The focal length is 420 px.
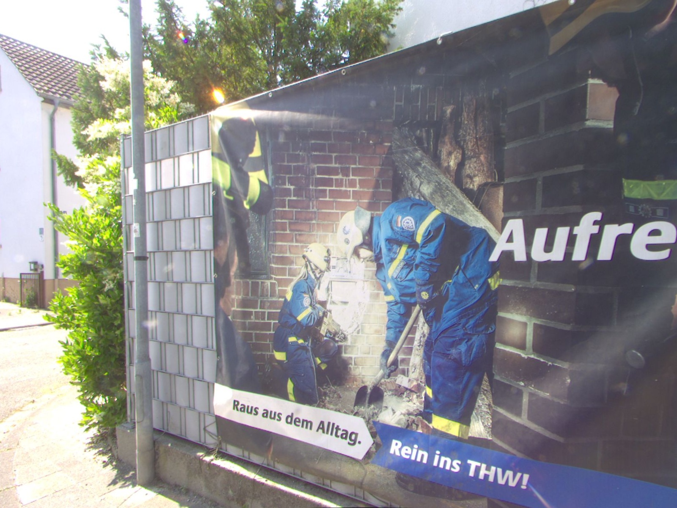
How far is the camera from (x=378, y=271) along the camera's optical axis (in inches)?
76.6

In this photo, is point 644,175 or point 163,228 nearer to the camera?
point 644,175

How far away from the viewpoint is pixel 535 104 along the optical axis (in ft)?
4.64

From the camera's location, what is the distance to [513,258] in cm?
151

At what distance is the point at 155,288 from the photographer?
2.96 m

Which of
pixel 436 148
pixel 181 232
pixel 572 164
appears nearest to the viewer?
pixel 572 164

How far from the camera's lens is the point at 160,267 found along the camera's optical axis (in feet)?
9.55

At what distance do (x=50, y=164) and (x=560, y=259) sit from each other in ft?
52.9

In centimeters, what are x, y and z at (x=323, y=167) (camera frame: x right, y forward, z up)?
(-7, 211, 42)

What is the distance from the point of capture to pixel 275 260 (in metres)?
2.29

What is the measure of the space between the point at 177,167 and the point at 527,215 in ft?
7.30

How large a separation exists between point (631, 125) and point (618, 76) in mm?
166

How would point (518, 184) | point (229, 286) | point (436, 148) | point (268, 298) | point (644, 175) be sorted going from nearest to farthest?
point (644, 175) < point (518, 184) < point (436, 148) < point (268, 298) < point (229, 286)

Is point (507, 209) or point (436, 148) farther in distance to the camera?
point (436, 148)

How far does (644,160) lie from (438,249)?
73 centimetres

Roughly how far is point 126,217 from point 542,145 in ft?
11.2

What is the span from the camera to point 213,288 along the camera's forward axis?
2622 mm

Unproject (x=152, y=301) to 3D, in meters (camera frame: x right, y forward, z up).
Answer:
(-1.28, 2.94, -0.32)

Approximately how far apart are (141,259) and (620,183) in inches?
107

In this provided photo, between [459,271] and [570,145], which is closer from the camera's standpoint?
[570,145]

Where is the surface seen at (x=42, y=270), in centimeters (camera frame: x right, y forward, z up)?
(-953, 1388, -51)

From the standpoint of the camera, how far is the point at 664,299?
4.08 feet

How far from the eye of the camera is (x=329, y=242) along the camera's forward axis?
213cm
